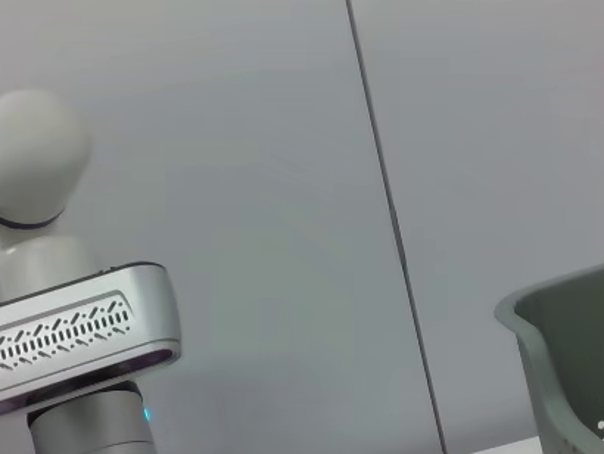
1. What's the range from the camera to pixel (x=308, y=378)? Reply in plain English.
Pixel (x=308, y=378) lies at roughly 73.4 cm from the camera.
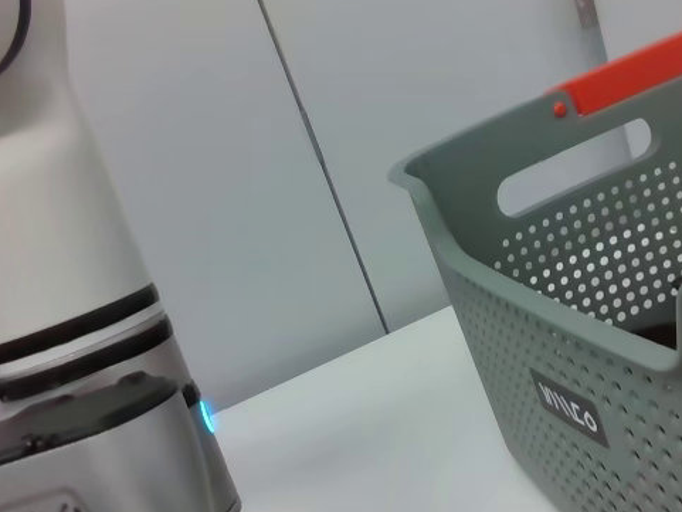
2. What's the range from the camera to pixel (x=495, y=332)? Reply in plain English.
Pixel (x=495, y=332) lies at roughly 41.6 cm from the camera.
